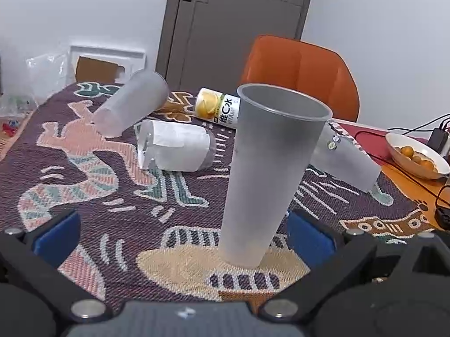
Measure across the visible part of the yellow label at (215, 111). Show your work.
Actual span ≈ 5.5 cm
Edges: (213, 122), (221, 93)
Apparent span = √((221 − 213)² + (122 − 93)²) = 30 px
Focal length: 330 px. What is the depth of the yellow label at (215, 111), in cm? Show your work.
Depth = focal length × actual span / apparent span = 330 × 5.5 / 30 = 60.5 cm
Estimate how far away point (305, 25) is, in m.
1.830
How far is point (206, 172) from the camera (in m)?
0.466
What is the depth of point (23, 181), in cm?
36.5
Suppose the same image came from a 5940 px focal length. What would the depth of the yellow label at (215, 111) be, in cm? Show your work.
Depth = focal length × actual span / apparent span = 5940 × 5.5 / 30 = 1089.0 cm
